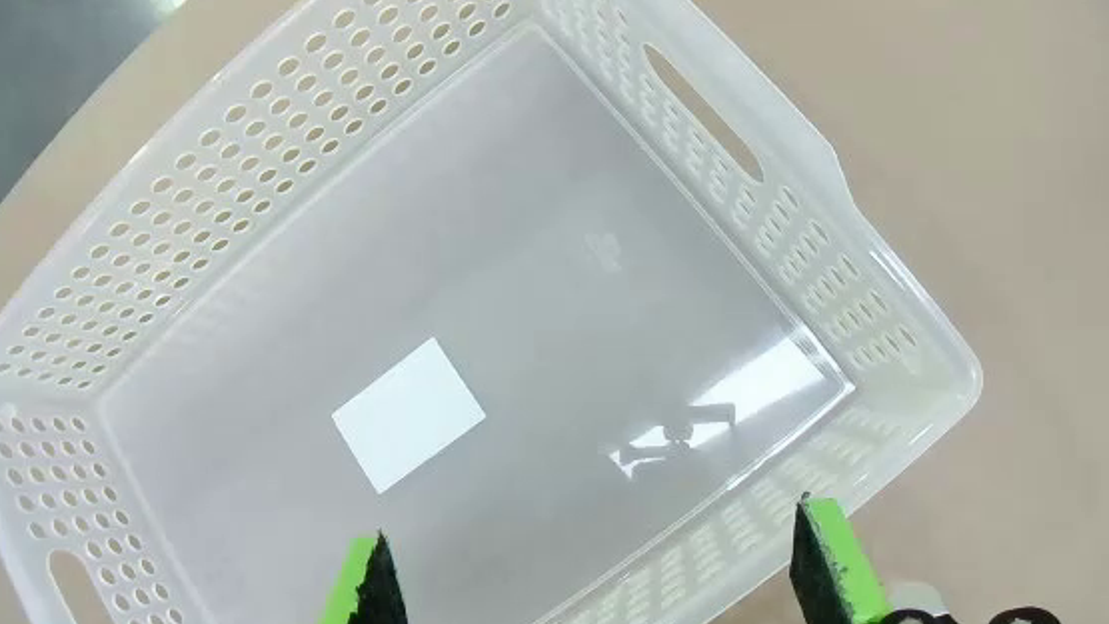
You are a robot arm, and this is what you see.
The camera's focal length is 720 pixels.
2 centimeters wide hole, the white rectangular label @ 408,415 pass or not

no

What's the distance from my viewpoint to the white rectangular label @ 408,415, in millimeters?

Estimated at 253 millimeters.

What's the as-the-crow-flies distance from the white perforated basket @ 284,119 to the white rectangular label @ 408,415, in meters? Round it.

0.11 meters

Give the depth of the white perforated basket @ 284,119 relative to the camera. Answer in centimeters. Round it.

The depth is 23 centimeters.

